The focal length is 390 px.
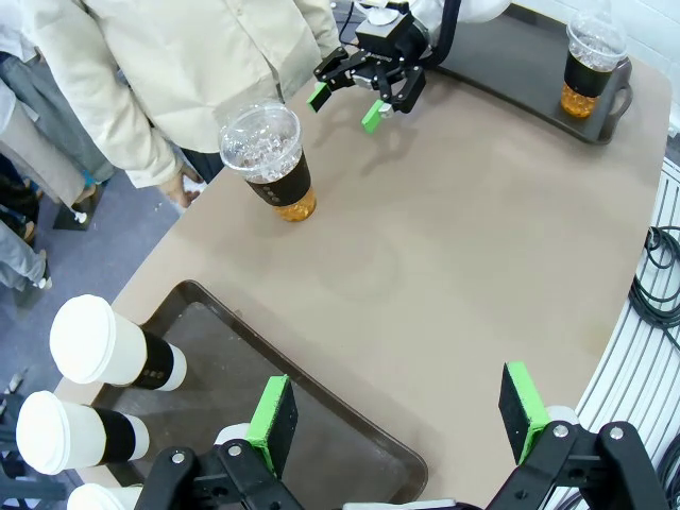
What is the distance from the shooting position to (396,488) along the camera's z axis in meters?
0.365

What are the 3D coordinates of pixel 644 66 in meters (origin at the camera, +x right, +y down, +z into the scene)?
(0.609, -0.388, 0.520)

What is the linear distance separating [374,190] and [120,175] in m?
1.928

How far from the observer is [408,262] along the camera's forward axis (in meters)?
0.465

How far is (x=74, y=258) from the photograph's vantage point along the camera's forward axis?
173.7 centimetres

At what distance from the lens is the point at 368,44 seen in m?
0.442

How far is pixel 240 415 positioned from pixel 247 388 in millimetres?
35

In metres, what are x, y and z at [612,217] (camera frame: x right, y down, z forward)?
(0.374, -0.060, 0.434)

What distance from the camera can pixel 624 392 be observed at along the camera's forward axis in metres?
0.464

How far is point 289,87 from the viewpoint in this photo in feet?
2.182

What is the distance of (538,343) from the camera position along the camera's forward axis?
0.398 metres

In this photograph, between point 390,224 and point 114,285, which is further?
point 114,285

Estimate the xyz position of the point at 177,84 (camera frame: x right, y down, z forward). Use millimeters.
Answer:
(-255, -278, 527)

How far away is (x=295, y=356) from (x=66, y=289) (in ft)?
6.080

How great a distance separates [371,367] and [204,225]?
1.034ft

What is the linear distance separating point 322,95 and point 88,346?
1.338 feet

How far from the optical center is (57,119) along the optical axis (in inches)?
57.68

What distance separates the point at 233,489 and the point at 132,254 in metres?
1.848

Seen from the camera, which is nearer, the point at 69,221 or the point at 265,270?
the point at 265,270

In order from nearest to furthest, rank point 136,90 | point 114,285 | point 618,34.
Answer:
point 618,34 → point 136,90 → point 114,285

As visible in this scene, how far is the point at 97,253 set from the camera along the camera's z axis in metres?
1.714

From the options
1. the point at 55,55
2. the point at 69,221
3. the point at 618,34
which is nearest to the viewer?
the point at 618,34

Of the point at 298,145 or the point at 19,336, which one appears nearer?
the point at 298,145
